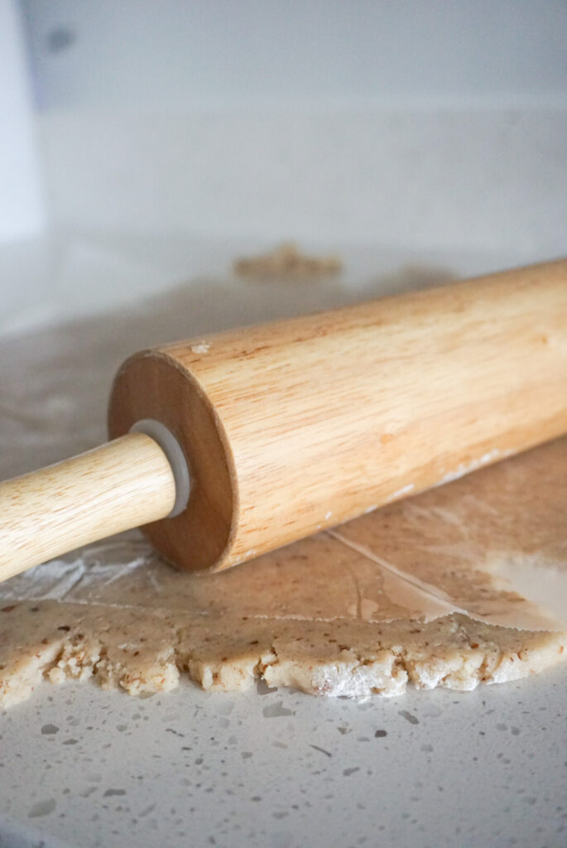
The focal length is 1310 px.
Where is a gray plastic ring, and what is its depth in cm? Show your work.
Position in the image: (171, 458)
Edges: (151, 418), (186, 504)
Size in pixels = √((186 - 151)² + (504 - 418)²) = 93 px
Real size ≈ 2.7 cm
Depth = focal length · real size / size in pixels = 1310 · 2.7 / 93 = 38.0 cm
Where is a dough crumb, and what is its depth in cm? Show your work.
Position in the image: (287, 265)
Edges: (233, 266), (342, 263)
Size in pixels = √((342 - 233)² + (266 - 263)²) = 109 px
Real size ≈ 6.2 cm
Depth = focal length · real size / size in pixels = 1310 · 6.2 / 109 = 74.5 cm
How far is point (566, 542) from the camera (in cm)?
40.3
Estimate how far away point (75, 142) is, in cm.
100.9
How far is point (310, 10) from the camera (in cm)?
74.4
